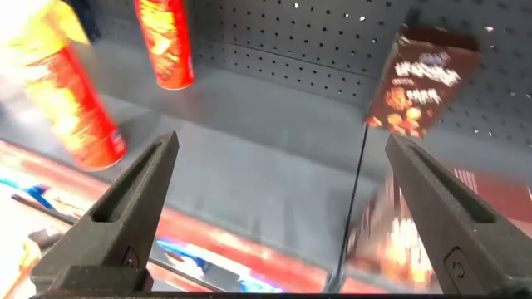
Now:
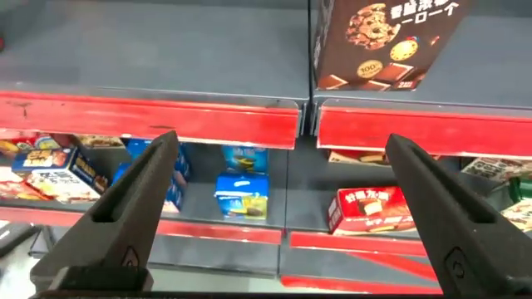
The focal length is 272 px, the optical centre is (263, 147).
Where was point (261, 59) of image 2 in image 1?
[307, 219]
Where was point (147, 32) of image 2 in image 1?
[227, 167]
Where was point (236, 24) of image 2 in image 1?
[295, 177]
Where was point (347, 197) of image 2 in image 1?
out of view
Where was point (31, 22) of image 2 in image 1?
[150, 137]
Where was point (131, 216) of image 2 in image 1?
on the gripper
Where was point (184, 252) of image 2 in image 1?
out of view
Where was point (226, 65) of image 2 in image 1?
[279, 217]
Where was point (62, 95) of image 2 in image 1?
hidden
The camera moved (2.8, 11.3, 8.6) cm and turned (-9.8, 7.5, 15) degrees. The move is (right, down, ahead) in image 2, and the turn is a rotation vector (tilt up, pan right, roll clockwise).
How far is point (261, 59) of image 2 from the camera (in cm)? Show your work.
Same point in image 1: (307, 219)
Lens distortion: small
With the camera's turn undone = (307, 219) rotated by (9.8, -7.5, -15) degrees = (281, 162)
Disparity in y = 162 − 59 = 103 px
Pixels from centre = 162 − 147 = 15 px
Depth = (focal length × move down − pixels from centre × move ahead) ÷ disparity = (272 × 11.3 − 15 × 8.6) ÷ 103 = (3073.6 − 129) ÷ 103 = 2944.6 ÷ 103 = 28.6 cm
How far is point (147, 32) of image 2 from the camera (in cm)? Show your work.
Same point in image 1: (227, 167)
Lens distortion: small
With the camera's turn undone = (227, 167) rotated by (9.8, -7.5, -15) degrees = (191, 134)
Disparity in y = 134 − 32 = 102 px
Pixels from centre = 134 − 147 = -13 px
Depth = (focal length × move down − pixels from centre × move ahead) ÷ disparity = (272 × 11.3 − (-13) × 8.6) ÷ 102 = (3073.6 − (-111.8)) ÷ 102 = 3185.4 ÷ 102 = 31.2 cm
